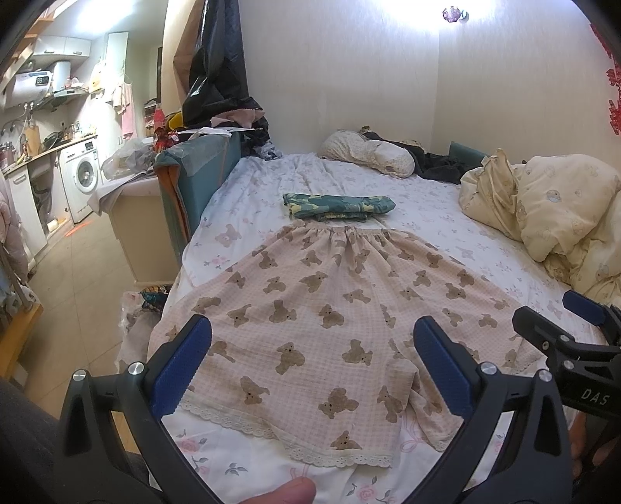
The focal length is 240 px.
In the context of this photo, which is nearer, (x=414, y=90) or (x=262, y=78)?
(x=262, y=78)

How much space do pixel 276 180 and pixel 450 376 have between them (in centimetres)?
93.8

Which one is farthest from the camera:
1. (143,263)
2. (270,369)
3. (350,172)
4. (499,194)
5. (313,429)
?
(350,172)

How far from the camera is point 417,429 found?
0.200 metres

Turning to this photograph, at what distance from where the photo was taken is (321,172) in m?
1.088

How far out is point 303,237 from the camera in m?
0.545

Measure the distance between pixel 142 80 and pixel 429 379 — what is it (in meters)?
3.519

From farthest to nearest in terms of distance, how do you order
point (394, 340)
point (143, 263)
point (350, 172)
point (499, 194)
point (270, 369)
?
point (350, 172) → point (143, 263) → point (499, 194) → point (394, 340) → point (270, 369)

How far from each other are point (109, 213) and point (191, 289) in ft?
2.020

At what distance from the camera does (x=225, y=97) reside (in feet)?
3.400

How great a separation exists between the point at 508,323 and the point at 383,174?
3.293 feet

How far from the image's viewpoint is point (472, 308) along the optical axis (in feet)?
1.220

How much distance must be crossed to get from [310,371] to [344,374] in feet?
0.144

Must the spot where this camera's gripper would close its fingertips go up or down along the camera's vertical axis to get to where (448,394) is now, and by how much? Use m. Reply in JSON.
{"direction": "down", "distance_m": 0.018}

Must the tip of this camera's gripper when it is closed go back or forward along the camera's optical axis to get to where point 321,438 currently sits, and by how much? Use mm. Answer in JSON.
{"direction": "forward", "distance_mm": 67}

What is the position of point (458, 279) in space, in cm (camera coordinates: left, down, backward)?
(-32.0, 6.5, -44.8)

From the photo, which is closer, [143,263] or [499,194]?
[499,194]

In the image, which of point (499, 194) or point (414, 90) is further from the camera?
point (414, 90)

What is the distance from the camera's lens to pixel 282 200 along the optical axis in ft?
2.399

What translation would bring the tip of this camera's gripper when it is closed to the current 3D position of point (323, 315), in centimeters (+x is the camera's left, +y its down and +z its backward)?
(-1.9, 6.6, -23.0)

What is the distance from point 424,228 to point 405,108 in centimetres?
139.1

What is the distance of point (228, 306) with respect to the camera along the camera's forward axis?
355mm

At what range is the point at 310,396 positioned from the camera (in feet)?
0.798

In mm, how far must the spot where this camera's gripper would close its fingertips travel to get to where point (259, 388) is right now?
181

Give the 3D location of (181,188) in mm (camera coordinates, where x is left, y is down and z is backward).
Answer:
(279, -132, -447)

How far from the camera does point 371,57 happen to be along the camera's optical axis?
49.50 inches

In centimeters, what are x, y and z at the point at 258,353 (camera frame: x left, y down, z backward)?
(7.0, 13.7, -29.0)
